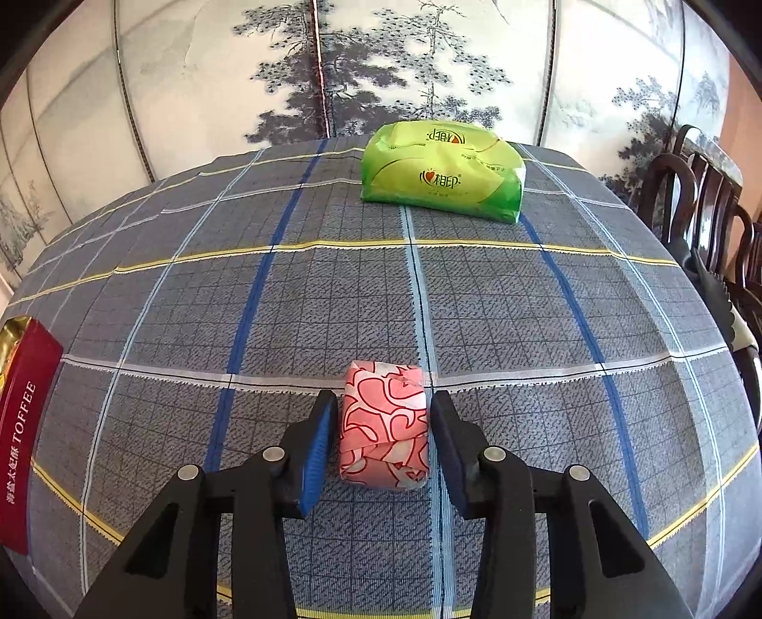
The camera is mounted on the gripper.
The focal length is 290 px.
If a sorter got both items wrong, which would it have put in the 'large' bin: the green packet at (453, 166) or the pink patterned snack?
the pink patterned snack
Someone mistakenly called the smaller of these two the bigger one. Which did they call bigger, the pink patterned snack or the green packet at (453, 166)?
the pink patterned snack
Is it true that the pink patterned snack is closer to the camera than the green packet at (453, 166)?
yes
